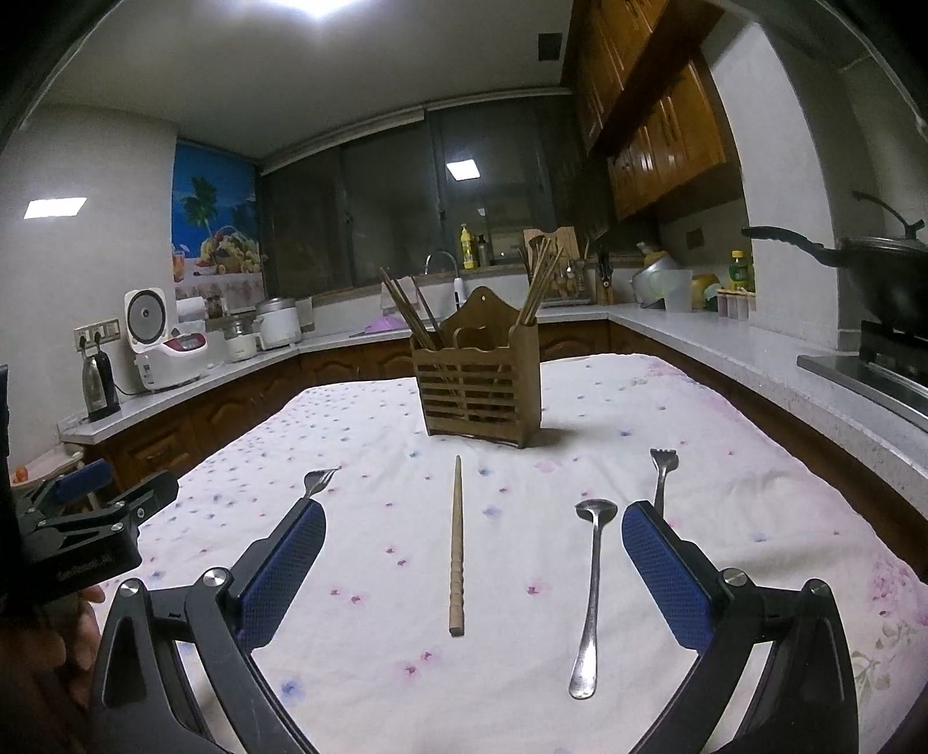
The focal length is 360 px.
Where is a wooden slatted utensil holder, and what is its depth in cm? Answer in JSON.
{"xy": [478, 385], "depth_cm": 41.4}
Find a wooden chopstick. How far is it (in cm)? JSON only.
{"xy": [456, 613], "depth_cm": 18.7}
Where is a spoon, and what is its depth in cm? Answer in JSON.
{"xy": [601, 511], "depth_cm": 26.3}
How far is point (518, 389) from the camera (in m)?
0.388
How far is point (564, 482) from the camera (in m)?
0.317
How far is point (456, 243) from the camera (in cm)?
201.8
